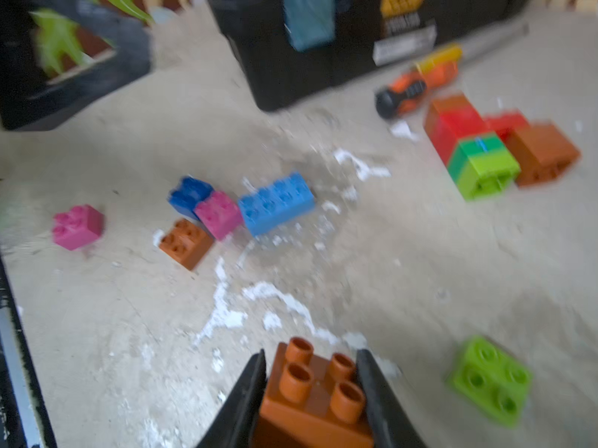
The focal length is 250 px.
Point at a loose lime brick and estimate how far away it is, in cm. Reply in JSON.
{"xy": [491, 380], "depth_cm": 14.2}
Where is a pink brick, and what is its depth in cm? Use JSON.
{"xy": [217, 213], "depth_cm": 23.1}
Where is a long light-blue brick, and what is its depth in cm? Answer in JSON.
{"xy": [276, 207], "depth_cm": 22.5}
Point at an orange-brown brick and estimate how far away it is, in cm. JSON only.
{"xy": [314, 399], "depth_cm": 7.4}
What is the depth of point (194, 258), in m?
0.222
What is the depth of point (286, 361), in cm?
8.6
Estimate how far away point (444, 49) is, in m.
0.342
